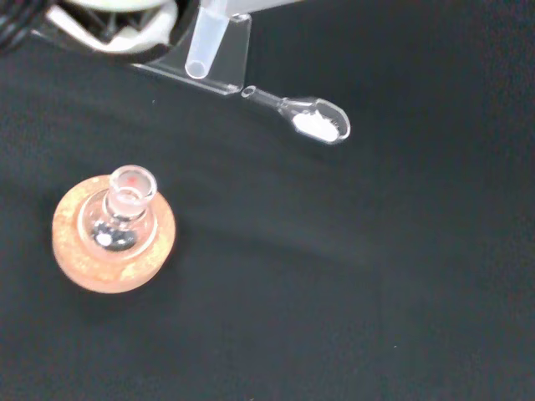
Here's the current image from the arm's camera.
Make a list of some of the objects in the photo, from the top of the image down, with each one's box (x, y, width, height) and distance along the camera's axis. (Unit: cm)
1. clear glass flask: [242, 86, 108, 59]; 48.7 cm
2. white powder: [293, 111, 46, 32]; 48.5 cm
3. clear glass flask: [77, 165, 81, 97]; 32.5 cm
4. round cork ring: [52, 175, 124, 118]; 33.1 cm

